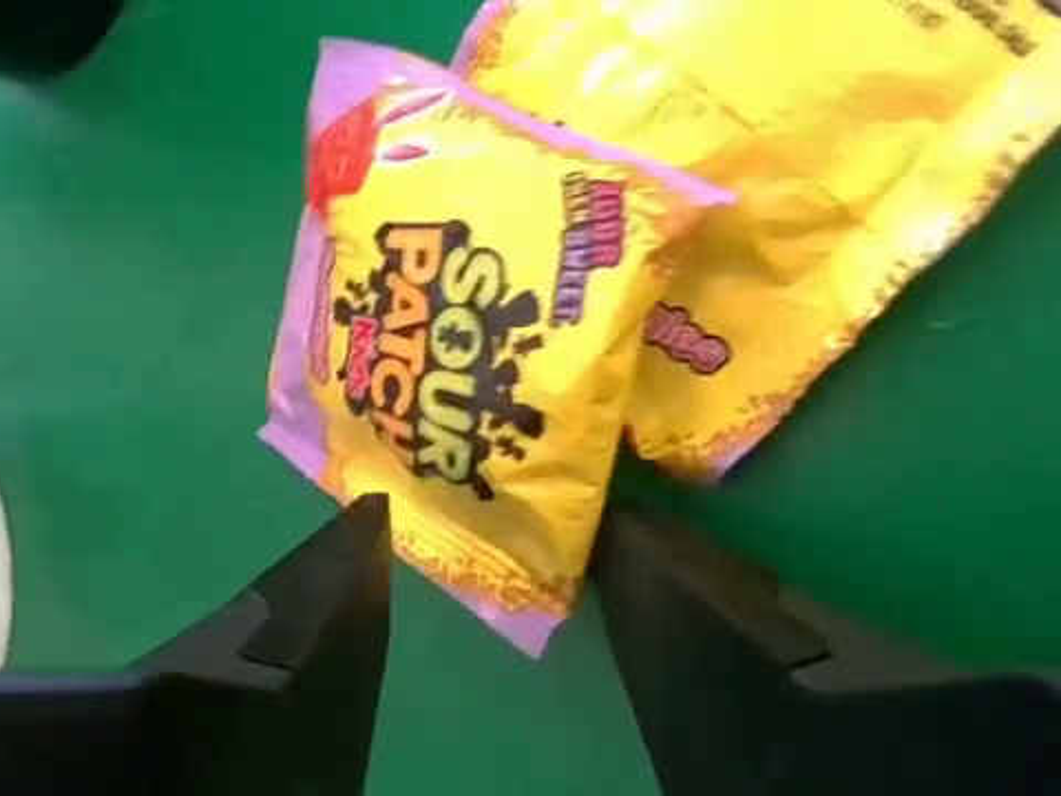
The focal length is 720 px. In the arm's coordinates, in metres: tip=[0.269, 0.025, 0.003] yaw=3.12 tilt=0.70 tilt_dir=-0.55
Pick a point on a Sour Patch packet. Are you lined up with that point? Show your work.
Sour Patch packet: at (458, 343)
Where the gripper would land if lowered straight down: (508, 520)
Error right in the picture ≈ -0.003 m
Error up in the picture ≈ 0.027 m
Picture right, in the arm's axes = (cos(yaw), sin(yaw)) = (cos(3.12), sin(3.12)) = (-1.000, 0.022)
Picture up, in the arm's axes = (-sin(yaw), cos(yaw)) = (-0.022, -1.000)
Move = error right × picture right + error up × picture up = -0.003 × (-1.000, 0.022) + 0.027 × (-0.022, -1.000) = (0.002, -0.027) m
New position = tip + move = (0.269, 0.025) + (0.002, -0.027) = (0.271, -0.002) m
Length of the move = √(0.002² + (-0.027)²) = 0.027 m
Lined up (within 0.02 m)? 0.027 ≥ 0.02, so no
